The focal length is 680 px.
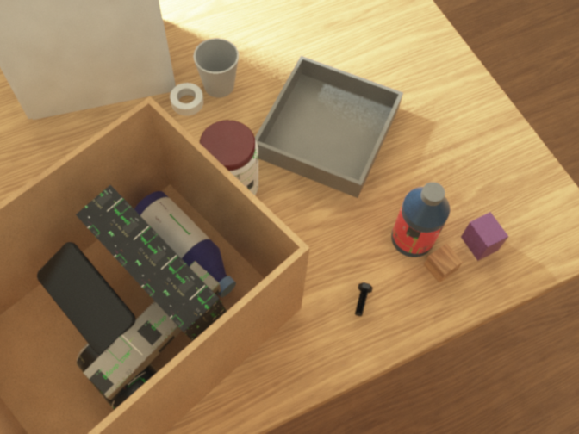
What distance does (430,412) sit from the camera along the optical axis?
1.682 m

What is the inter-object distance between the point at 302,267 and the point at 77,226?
0.347 meters

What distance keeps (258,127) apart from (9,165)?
41.0cm

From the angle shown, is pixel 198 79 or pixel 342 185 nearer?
pixel 342 185

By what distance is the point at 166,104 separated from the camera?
114.8 cm

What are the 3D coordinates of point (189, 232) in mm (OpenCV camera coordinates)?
(-143, 23, 969)

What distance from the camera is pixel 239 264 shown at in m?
1.017

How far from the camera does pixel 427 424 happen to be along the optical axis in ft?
5.471

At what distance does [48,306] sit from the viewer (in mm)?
979

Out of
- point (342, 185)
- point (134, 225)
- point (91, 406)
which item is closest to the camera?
point (134, 225)

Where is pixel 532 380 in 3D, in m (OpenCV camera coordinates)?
(0.614, 0.413, 1.726)

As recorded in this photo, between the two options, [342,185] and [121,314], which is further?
[342,185]

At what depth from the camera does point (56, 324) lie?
96.7 centimetres

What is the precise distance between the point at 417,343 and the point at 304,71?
50.2cm

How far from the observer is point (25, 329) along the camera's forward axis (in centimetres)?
96.2

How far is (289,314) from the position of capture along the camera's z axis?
3.155 feet

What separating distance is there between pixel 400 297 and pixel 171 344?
341 mm
